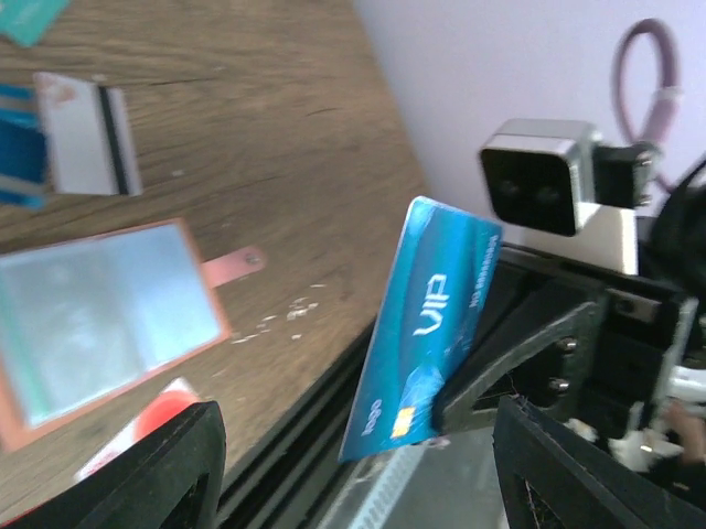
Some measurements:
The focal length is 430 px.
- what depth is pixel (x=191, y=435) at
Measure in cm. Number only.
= 7.8
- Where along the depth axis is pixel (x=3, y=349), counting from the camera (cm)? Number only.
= 22.9
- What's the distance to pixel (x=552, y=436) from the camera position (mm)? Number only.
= 72
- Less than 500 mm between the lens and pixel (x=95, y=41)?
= Yes
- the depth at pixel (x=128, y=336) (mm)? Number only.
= 284
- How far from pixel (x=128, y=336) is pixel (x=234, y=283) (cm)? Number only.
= 10.6
